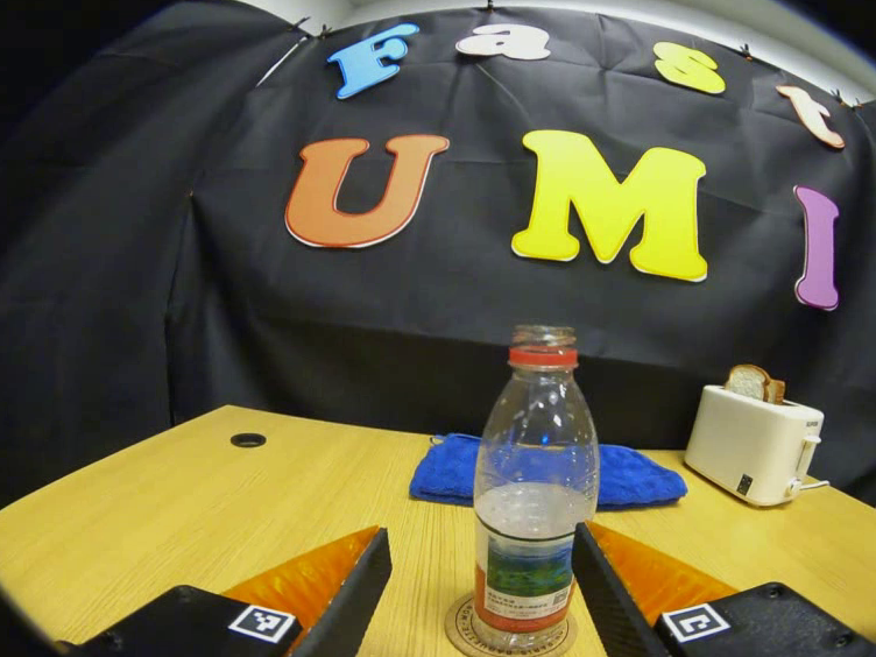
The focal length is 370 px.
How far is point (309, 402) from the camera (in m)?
0.581
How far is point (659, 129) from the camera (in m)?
0.503
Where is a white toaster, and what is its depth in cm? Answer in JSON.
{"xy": [753, 442], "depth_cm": 39.4}
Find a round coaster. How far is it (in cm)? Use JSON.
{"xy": [458, 620], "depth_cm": 19.0}
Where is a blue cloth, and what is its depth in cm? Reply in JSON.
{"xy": [638, 482], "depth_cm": 39.7}
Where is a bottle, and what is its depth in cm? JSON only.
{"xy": [535, 492], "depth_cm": 14.9}
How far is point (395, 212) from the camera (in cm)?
53.7
